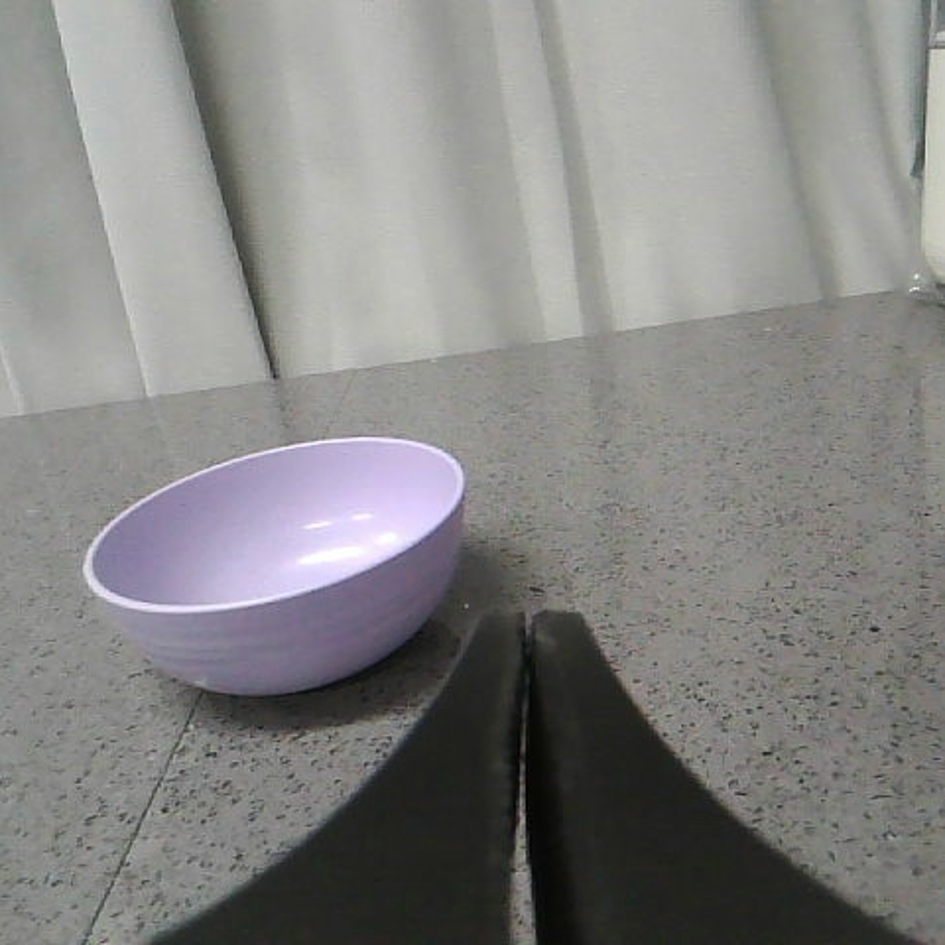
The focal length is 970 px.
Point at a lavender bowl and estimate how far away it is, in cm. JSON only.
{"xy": [280, 569], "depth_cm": 39.8}
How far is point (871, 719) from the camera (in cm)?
29.2
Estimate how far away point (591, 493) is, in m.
0.469
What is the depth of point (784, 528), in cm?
40.9
